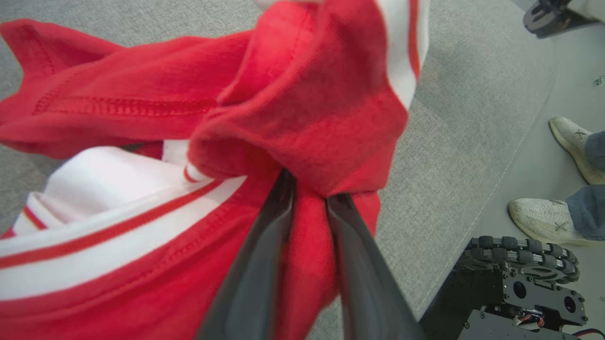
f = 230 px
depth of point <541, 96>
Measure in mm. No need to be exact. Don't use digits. Two hundred forty-two millimetres
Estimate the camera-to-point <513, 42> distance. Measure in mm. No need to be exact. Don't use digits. Two hundred sixty-four millimetres
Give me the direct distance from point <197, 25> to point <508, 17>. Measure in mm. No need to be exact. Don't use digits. Three hundred eighty millimetres
